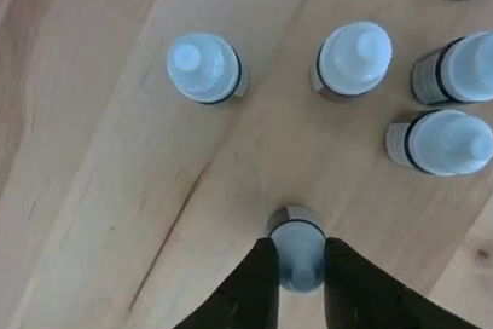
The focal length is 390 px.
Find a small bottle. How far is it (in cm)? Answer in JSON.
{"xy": [482, 64], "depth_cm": 9.3}
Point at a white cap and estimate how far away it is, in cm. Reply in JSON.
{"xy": [357, 51], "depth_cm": 9.2}
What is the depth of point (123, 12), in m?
0.131
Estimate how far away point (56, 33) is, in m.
0.132
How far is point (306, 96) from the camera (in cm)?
13.4
